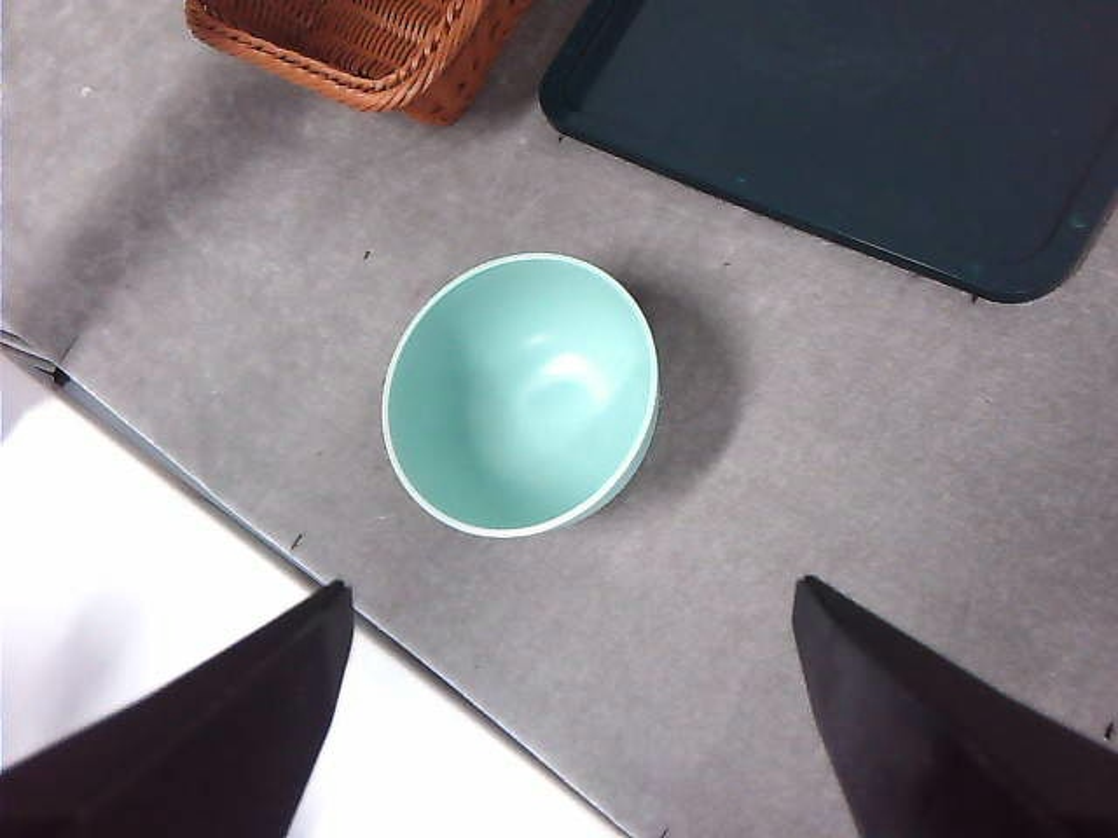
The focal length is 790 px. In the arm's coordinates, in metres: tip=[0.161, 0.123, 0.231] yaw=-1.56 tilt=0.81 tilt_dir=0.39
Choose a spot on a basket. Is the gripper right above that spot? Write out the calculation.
Basket: at (444, 39)
Going straight down, the gripper lands at: (767, 674)
Gap right in the picture ≈ -0.116 m
Gap up in the picture ≈ 0.282 m
Picture right, in the arm's axes = (cos(yaw), sin(yaw)) = (cos(-1.56), sin(-1.56)) = (0.011, -1.000)
Picture up, in the arm's axes = (-sin(yaw), cos(yaw)) = (1.000, 0.011)
Move = gap right * picture right + gap up * picture up = -0.116 * (0.011, -1.000) + 0.282 * (1.000, 0.011) = (0.281, 0.119) m
Goal = tip + move = (0.161, 0.123) + (0.281, 0.119) = (0.442, 0.242) m
Distance to move = sqrt(0.281^2 + 0.119^2) = 0.305 m
Lined up (within 0.02 m)? 0.305 >= 0.02, so no
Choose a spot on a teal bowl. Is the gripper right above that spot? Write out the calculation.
Teal bowl: at (521, 383)
Going straight down, the gripper lands at: (767, 674)
Gap right in the picture ≈ -0.103 m
Gap up in the picture ≈ 0.132 m
Picture right, in the arm's axes = (cos(yaw), sin(yaw)) = (cos(-1.56), sin(-1.56)) = (0.011, -1.000)
Picture up, in the arm's axes = (-sin(yaw), cos(yaw)) = (1.000, 0.011)
Move = gap right * picture right + gap up * picture up = -0.103 * (0.011, -1.000) + 0.132 * (1.000, 0.011) = (0.131, 0.104) m
Goal = tip + move = (0.161, 0.123) + (0.131, 0.104) = (0.292, 0.227) m
Distance to move = sqrt(0.131^2 + 0.104^2) = 0.167 m
Lined up (within 0.02 m)? 0.167 >= 0.02, so no
